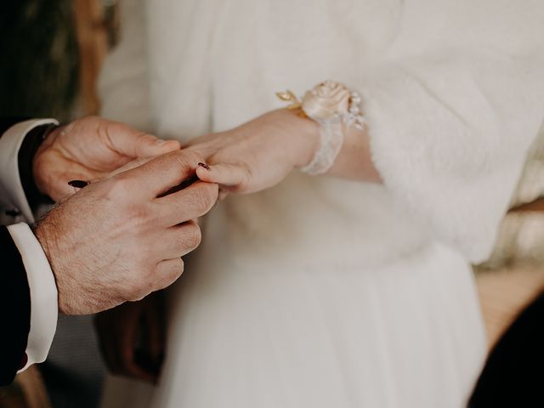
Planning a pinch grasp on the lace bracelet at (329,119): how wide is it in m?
0.073m

